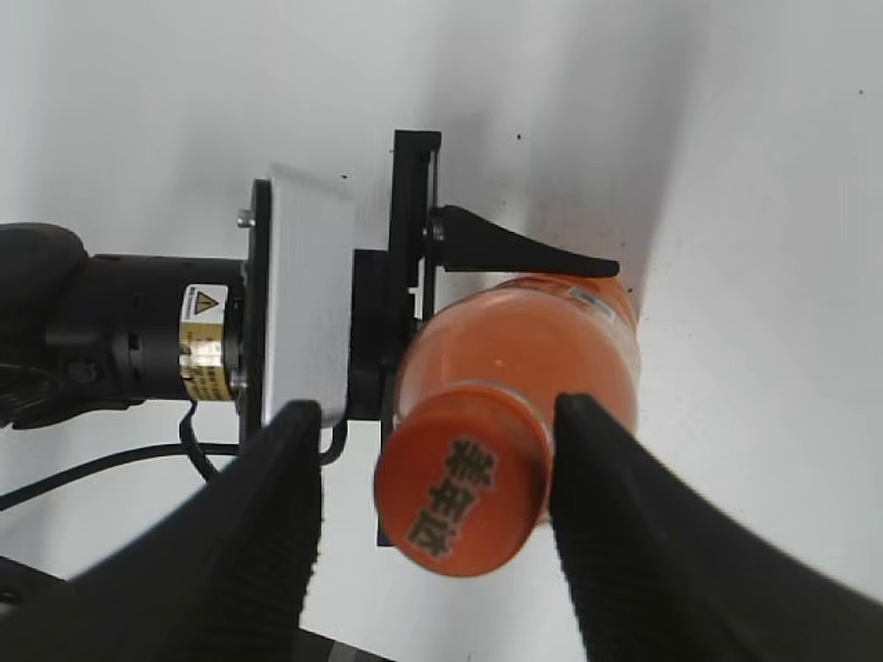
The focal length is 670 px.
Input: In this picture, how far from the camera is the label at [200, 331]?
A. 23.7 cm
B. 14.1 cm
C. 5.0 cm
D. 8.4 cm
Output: A. 23.7 cm
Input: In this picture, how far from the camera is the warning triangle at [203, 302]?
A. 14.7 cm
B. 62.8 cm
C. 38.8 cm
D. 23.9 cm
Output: D. 23.9 cm
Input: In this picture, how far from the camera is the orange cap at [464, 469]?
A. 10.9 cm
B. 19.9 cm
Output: A. 10.9 cm
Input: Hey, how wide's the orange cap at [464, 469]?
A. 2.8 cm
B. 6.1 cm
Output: A. 2.8 cm
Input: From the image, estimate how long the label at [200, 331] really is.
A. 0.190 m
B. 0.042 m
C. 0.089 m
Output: B. 0.042 m
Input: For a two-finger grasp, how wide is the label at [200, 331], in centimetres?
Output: 1.5 cm
